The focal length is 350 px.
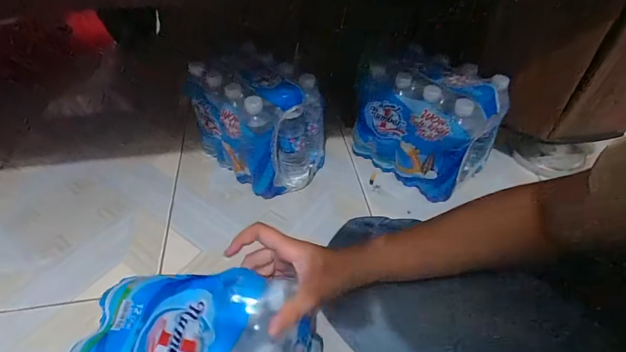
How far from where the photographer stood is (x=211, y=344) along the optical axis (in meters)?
0.314

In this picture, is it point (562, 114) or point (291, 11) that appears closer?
point (291, 11)

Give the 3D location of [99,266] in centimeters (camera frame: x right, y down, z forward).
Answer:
(-38.0, 16.2, 62.3)

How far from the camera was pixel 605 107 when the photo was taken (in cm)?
68.5

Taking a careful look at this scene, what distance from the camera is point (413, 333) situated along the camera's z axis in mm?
376

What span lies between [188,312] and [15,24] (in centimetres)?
71.0

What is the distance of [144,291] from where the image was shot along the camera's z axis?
0.380 m

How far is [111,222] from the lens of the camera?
0.704 m

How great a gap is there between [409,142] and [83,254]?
0.658 metres

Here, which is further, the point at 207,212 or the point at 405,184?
the point at 405,184

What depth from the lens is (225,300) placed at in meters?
0.336

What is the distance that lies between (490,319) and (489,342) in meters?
0.023

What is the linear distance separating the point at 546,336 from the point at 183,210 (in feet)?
1.983

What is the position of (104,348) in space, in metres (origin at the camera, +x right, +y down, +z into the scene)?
(-0.207, 0.171, 0.347)

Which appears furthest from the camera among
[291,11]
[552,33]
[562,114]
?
[562,114]

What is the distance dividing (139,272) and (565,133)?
880mm

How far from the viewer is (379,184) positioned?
775 mm

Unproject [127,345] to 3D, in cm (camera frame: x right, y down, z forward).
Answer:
(-17.8, 16.3, 33.6)

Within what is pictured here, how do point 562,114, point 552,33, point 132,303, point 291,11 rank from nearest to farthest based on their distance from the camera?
point 132,303 → point 291,11 → point 552,33 → point 562,114

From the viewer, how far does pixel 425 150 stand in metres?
0.681

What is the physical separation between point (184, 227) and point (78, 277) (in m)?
0.191

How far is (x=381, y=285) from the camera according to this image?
15.45 inches

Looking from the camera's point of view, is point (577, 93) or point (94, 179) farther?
point (94, 179)
